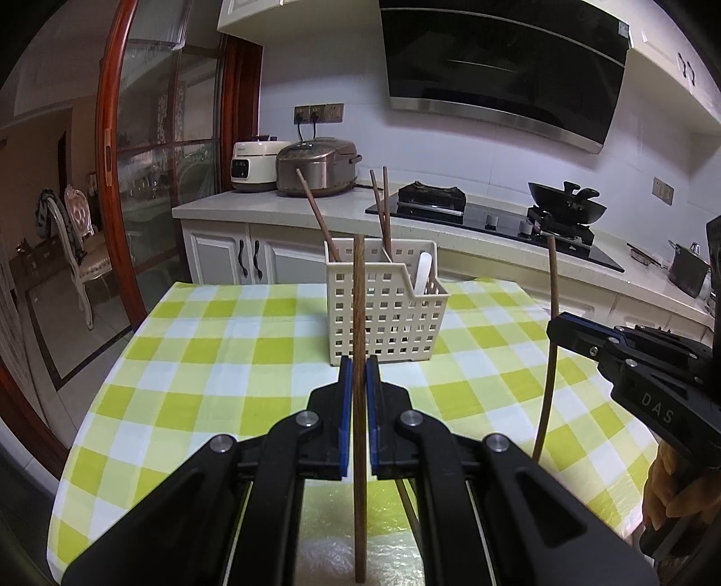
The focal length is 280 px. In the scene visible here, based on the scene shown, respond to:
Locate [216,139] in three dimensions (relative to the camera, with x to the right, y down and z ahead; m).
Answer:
(-0.744, -0.817, 1.142)

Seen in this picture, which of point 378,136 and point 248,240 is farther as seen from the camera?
point 378,136

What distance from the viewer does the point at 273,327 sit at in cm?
42.1

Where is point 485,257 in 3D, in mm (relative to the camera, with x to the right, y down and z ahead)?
(301, -94, 617)

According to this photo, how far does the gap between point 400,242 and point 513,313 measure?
307 mm

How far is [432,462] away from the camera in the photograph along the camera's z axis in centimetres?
6.1

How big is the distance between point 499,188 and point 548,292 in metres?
0.62

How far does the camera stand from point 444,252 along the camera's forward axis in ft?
2.13

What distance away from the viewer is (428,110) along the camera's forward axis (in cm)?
89.9

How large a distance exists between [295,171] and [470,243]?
2.025 feet

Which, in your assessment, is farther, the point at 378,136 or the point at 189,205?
the point at 378,136

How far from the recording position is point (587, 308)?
1.884ft

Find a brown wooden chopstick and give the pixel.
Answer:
(359, 315)

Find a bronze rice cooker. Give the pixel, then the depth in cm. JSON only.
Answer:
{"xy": [317, 167], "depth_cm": 86.2}

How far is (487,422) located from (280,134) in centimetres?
145.3

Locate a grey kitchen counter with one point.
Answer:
[225,202]

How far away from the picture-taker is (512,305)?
52.3cm

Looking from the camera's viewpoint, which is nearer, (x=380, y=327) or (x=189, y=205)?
(x=380, y=327)

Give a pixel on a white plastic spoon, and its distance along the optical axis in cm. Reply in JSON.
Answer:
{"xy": [424, 271], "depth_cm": 36.2}

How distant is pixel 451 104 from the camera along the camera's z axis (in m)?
0.84

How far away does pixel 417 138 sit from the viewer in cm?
103.2
